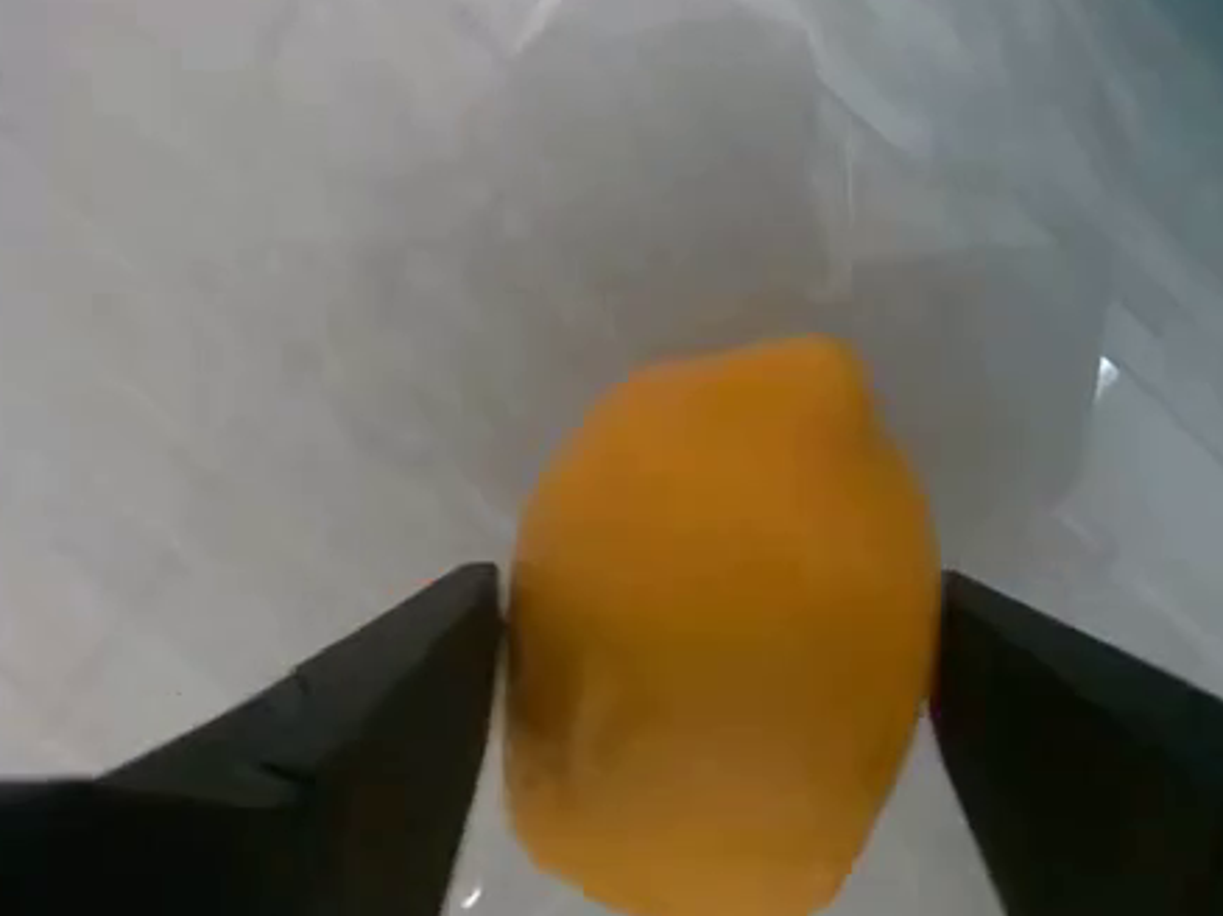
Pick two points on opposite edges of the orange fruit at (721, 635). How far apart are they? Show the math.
True span ≈ 4.4 cm
Opposite edges: (509, 635), (936, 635)
Span in pixels = 936 − 509 = 427 px
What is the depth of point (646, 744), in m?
0.088
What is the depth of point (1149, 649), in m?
0.131
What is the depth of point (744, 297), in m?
0.118
